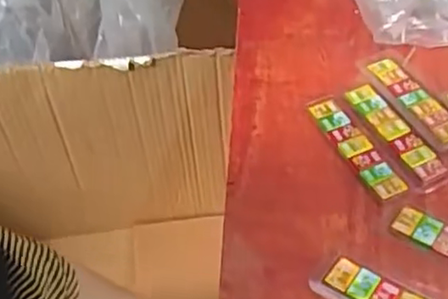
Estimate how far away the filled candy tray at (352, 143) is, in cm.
54.6
